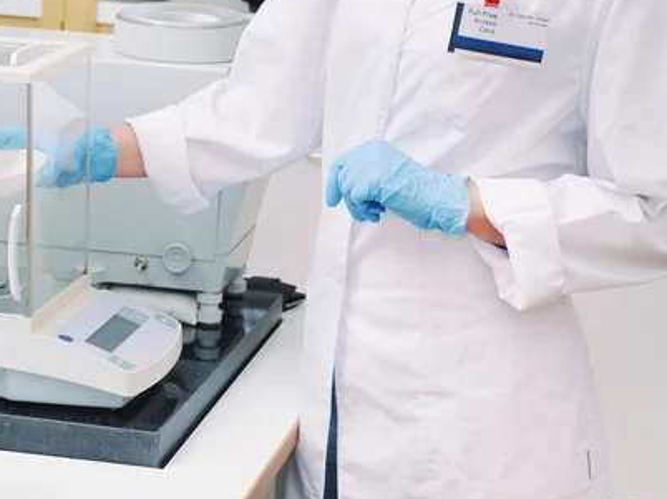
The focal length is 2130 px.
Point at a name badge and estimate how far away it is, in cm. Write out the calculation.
Location: (498, 35)
Endpoints: (453, 27), (545, 43)
Span in pixels = √((545 - 453)² + (43 - 27)²) = 93 px
True span ≈ 8.6 cm
Depth = focal length × true span / span in pixels = 2130 × 8.6 / 93 = 197.0 cm
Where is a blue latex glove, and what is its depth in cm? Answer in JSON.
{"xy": [52, 146], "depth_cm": 202.7}
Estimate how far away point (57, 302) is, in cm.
204.5
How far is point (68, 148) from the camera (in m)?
2.08
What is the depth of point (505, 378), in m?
2.02
